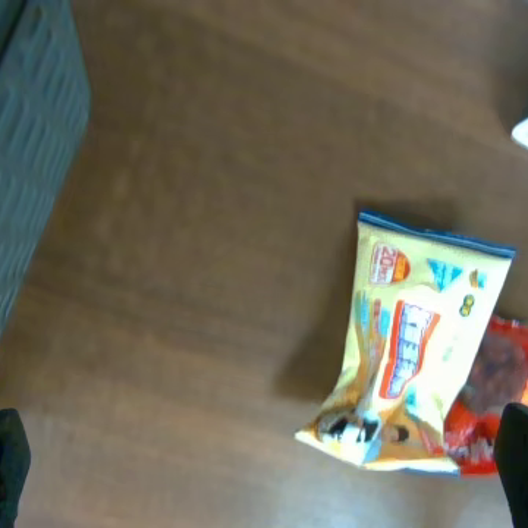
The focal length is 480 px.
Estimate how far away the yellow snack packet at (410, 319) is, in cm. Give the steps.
Real span: about 20.9 cm
Endpoints: (373, 468), (433, 232)
Span in the image = sqrt((433 - 373)^2 + (468 - 232)^2) = 244 px
Depth = focal length * real span / span in the image = 480 * 20.9 / 244 = 41.1 cm
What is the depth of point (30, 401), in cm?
40.5
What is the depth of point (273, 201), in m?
0.434
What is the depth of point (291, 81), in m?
0.435
